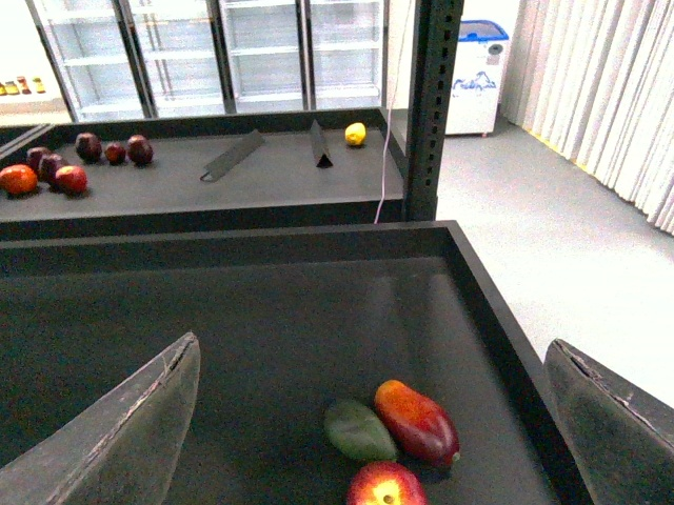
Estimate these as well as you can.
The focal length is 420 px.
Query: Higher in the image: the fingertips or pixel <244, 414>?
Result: The fingertips.
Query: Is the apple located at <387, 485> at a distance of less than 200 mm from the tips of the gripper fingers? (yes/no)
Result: No.
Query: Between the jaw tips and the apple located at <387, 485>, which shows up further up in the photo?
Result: The jaw tips.
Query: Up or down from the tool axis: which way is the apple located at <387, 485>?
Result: Down.
